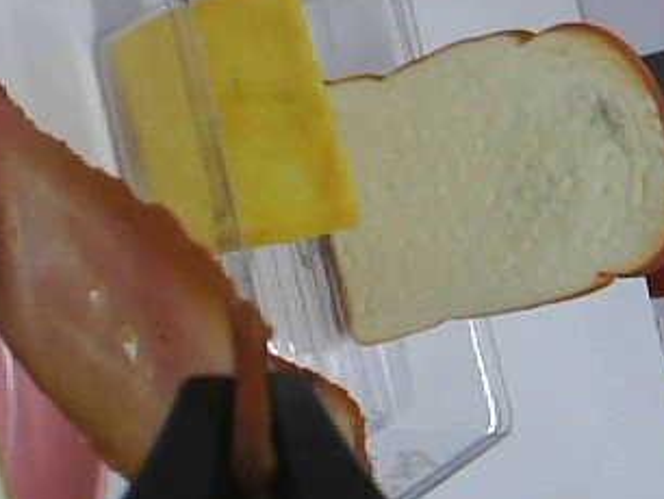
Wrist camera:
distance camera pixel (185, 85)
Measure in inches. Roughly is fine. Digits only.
13
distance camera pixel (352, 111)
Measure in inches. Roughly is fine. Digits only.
17
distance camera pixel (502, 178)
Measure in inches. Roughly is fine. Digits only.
16
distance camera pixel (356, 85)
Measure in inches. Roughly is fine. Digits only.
16
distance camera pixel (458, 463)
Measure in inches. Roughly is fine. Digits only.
16
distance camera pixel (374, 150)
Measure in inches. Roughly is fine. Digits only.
16
